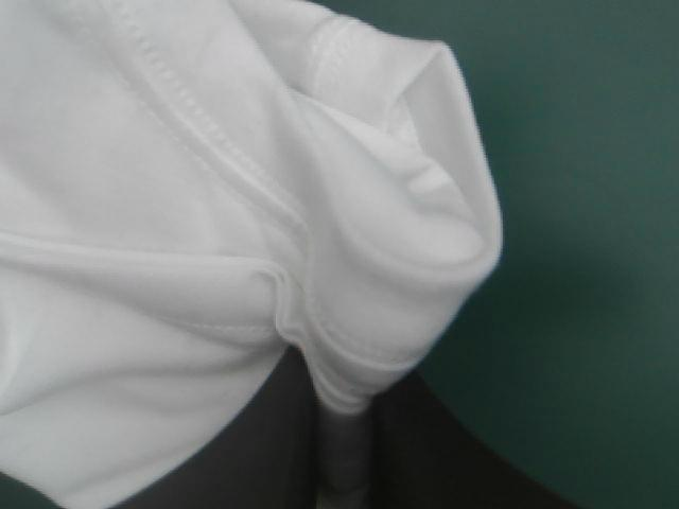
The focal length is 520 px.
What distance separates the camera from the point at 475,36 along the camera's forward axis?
0.410ft

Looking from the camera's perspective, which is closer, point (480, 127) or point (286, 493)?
point (286, 493)

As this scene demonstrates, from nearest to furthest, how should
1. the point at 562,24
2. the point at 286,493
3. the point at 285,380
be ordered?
the point at 286,493 < the point at 285,380 < the point at 562,24

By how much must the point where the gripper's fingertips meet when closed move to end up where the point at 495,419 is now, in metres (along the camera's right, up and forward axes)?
(0.041, -0.019, 0.021)

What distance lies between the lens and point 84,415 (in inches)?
5.16

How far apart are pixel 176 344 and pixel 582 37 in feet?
0.392

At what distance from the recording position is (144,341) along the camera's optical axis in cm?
12.9

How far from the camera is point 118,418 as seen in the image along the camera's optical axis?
5.12 inches

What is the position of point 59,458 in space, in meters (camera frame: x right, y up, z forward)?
(-0.069, -0.057, 0.131)

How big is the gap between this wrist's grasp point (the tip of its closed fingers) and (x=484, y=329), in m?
0.041

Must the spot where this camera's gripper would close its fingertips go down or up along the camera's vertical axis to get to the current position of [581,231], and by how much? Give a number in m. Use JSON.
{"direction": "up", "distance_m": 0.032}

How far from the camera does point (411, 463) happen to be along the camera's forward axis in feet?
0.228

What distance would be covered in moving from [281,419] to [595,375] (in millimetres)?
93

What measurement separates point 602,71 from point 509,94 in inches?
0.81

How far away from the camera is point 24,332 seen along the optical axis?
5.30 inches

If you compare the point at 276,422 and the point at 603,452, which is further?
the point at 603,452

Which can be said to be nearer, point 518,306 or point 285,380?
point 285,380

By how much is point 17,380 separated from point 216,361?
5.3 cm

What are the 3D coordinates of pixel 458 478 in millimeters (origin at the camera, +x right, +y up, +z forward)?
(15, -31, 66)

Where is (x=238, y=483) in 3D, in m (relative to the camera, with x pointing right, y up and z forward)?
(-0.012, -0.031, 0.064)

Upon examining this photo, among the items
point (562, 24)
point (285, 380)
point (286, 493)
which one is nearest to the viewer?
point (286, 493)

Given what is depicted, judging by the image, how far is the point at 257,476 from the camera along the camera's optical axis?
66 millimetres

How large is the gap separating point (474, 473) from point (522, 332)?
0.250ft

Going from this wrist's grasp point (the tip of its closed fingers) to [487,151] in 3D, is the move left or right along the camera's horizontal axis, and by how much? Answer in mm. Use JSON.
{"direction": "right", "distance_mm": 35}

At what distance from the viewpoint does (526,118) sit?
0.414 feet

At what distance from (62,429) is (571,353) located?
0.425ft

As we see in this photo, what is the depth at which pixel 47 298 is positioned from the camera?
0.443 feet
